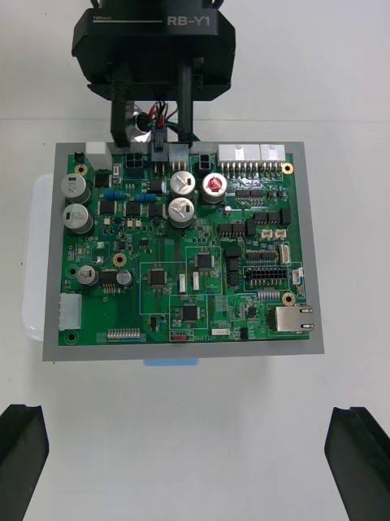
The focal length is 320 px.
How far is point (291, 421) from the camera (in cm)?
34.4
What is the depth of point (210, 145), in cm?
24.2
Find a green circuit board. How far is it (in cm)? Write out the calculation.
Position in the image: (233, 269)
Edge pixels: (62, 251), (299, 242)
Size in pixels = √((299 − 62)² + (251 − 242)²) = 237 px
Physical size ≈ 16.7 cm
Distance = focal length × physical size / size in pixels = 320 × 16.7 / 237 = 22.5 cm
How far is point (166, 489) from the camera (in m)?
0.33
